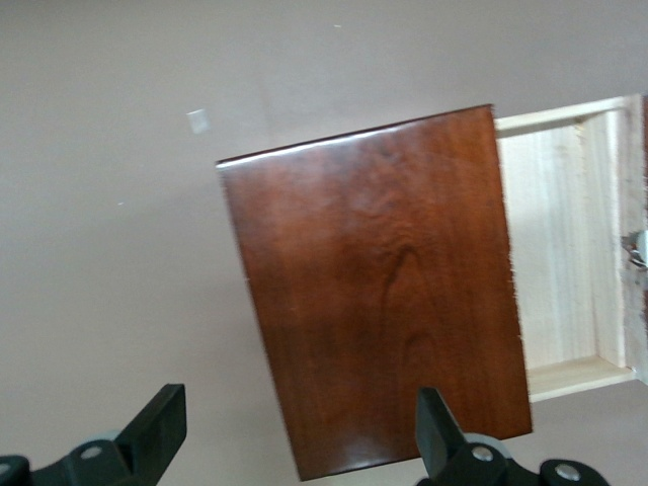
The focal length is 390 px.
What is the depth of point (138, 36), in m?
0.521
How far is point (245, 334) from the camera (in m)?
0.601
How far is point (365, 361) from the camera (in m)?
0.392
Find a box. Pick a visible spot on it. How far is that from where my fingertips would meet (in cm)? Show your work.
Where the fingertips would meet: at (302, 395), depth ≈ 16.4 cm
Box: at (375, 282), depth ≈ 37.7 cm
Ahead = object depth - fingertip depth = 37.7 - 16.4 = 21.3 cm
Right of the fingertips ≈ 5.6 cm
Down from the fingertips ≈ -2.8 cm
Straight-line distance = sqrt(ahead^2 + right^2 + down^2) = sqrt(21.3^2 + 5.6^2 + (-2.8)^2) = 22.2 cm
